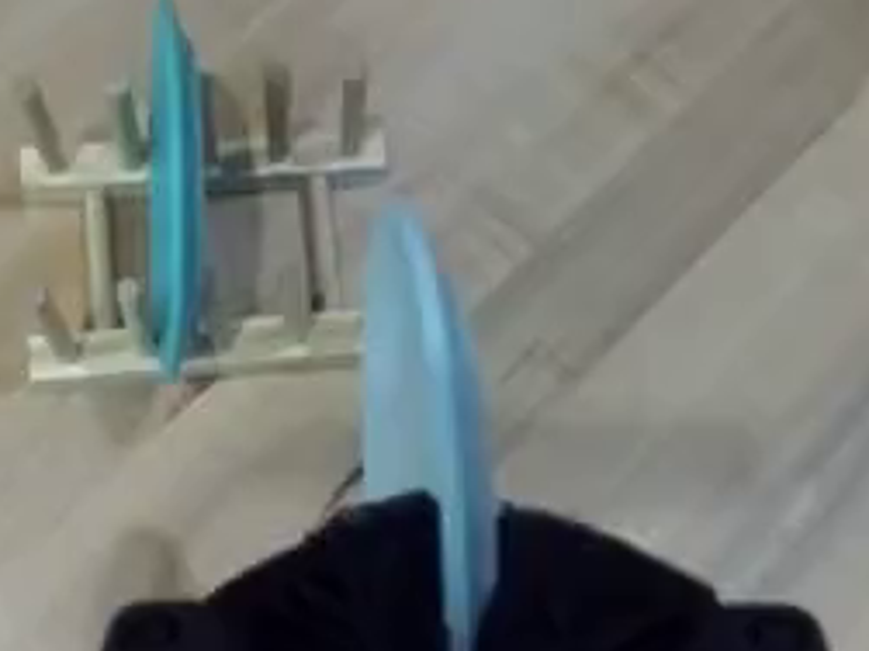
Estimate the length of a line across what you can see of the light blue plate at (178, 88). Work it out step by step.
Actual span ≈ 9.8 cm
Edges: (172, 379), (180, 29)
Apparent span = √((180 − 172)² + (379 − 29)²) = 350 px
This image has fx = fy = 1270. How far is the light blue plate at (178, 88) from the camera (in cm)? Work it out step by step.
Distance from the camera = focal length × actual span / apparent span = 1270 × 9.8 / 350 = 35.6 cm
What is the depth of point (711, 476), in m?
0.453
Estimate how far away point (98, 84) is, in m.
0.460
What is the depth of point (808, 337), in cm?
47.0
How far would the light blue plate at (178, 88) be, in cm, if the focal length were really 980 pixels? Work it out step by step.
Distance from the camera = focal length × actual span / apparent span = 980 × 9.8 / 350 = 27.4 cm
